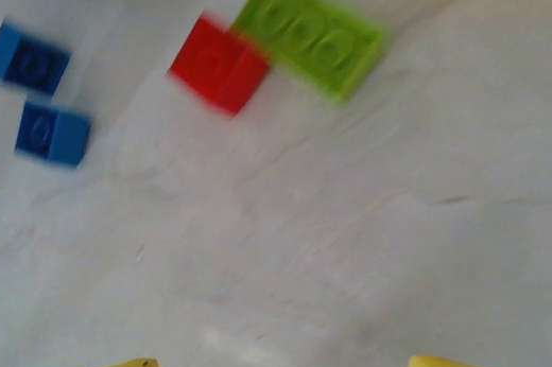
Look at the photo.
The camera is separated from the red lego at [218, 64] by 18 cm.
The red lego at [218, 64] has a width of 4 cm.
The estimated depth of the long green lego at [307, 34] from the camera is 17 cm.
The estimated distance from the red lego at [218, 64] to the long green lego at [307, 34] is 4 cm.
